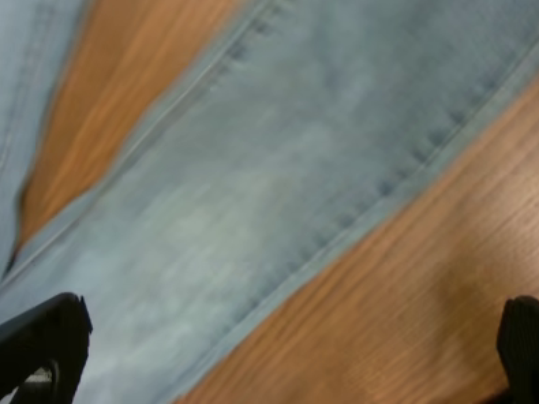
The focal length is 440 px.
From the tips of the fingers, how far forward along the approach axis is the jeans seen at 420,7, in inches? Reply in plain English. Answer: Measured along the approach axis, the fingertips are short of the jeans seen at 420,7 by 7.4 inches.
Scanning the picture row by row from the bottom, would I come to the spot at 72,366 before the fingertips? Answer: Yes.
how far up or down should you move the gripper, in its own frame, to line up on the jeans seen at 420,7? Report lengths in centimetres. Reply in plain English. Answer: The up/down offset of the jeans seen at 420,7 from the tool axis, in the end effector's frame, is 4.5 centimetres up.
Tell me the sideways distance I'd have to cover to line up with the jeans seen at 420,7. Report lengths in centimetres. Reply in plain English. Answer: The sideways correction needed to align the end effector with the jeans seen at 420,7 is 7.0 centimetres right.
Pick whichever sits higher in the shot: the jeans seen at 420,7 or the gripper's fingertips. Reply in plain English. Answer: The jeans seen at 420,7 is higher in the shot.
